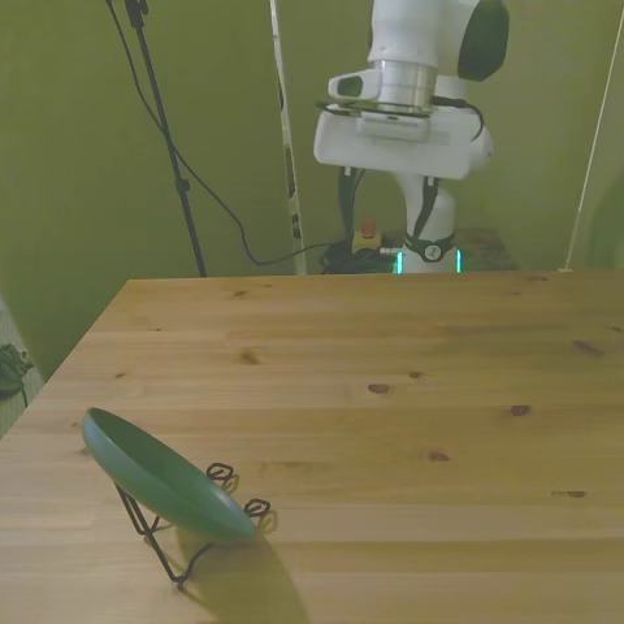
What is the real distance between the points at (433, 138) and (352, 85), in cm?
11.4
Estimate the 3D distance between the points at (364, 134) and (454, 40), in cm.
16.3
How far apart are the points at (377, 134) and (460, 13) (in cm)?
17.9
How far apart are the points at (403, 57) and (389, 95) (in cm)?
4.1
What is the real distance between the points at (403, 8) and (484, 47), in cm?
13.0
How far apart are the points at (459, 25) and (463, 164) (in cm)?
17.2
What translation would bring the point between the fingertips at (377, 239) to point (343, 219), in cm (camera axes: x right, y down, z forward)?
-4.5, -2.5, -1.3
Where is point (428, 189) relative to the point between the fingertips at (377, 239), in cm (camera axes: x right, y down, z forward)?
6.2, -5.8, -4.0
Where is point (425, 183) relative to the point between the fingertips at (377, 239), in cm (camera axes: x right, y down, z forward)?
5.8, -6.4, -4.2
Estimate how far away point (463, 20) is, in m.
0.616
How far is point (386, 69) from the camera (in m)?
0.571
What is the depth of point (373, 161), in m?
0.627
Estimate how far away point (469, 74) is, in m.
0.660
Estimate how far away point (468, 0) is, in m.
0.620
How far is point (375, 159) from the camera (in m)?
0.626
